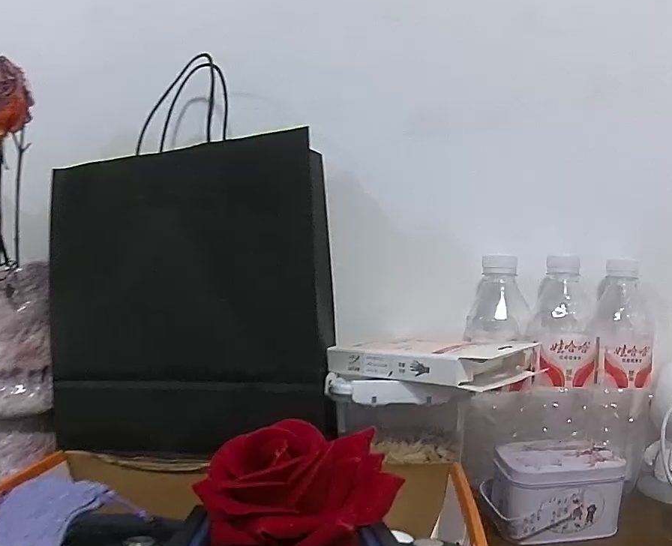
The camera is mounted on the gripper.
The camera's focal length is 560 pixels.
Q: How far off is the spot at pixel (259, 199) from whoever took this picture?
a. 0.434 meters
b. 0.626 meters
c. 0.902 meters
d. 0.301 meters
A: a
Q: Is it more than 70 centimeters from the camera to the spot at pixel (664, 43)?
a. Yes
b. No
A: b
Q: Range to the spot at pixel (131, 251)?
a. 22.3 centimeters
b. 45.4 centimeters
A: b
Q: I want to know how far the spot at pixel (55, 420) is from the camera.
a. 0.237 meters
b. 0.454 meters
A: b
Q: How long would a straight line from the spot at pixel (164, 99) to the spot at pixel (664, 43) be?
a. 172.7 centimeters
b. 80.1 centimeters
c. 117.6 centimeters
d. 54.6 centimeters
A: d
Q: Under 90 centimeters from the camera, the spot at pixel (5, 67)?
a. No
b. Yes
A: b
